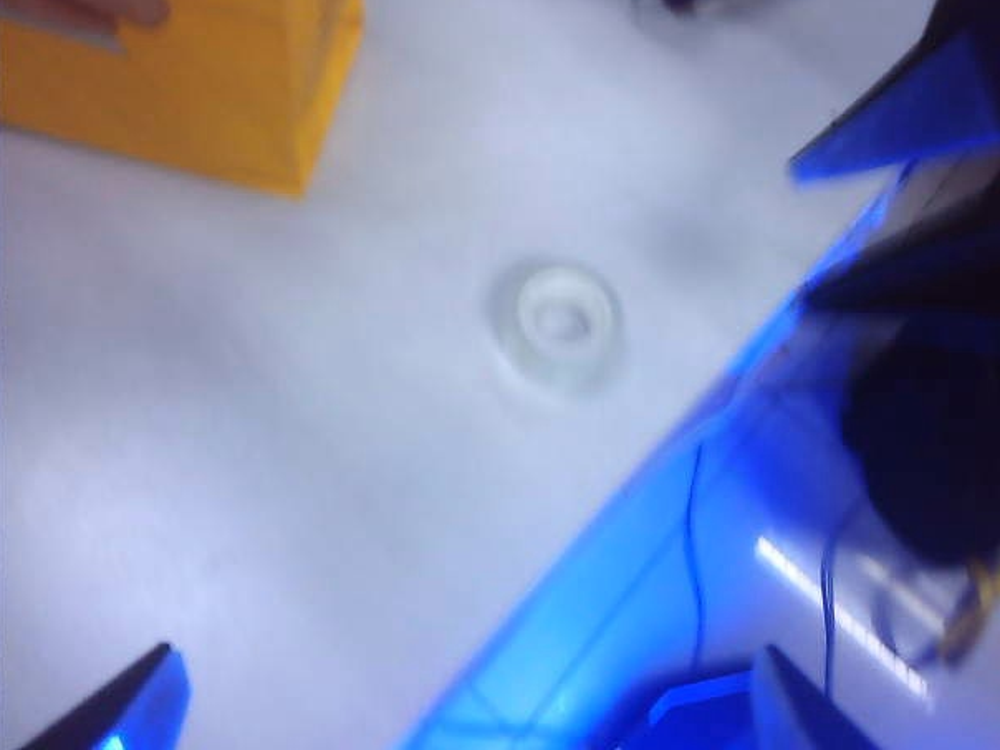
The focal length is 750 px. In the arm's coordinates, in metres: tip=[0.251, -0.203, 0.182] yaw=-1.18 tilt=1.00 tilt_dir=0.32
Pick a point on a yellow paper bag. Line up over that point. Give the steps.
Yellow paper bag: at (202, 63)
Going straight down, the gripper lands at: (447, 716)
Offset right in the picture ≈ -0.094 m
Offset up in the picture ≈ 0.187 m
Picture right, in the arm's axes = (cos(yaw), sin(yaw)) = (cos(-1.18), sin(-1.18)) = (0.381, -0.925)
Picture up, in the arm's axes = (-sin(yaw), cos(yaw)) = (0.925, 0.381)
Move = offset right × picture right + offset up × picture up = -0.094 × (0.381, -0.925) + 0.187 × (0.925, 0.381) = (0.137, 0.158) m
New position = tip + move = (0.251, -0.203) + (0.137, 0.158) = (0.388, -0.045) m
Distance to move = √(0.137² + 0.158²) = 0.209 m
Lined up before moving (within 0.02 m)? 0.209 ≥ 0.02, so no
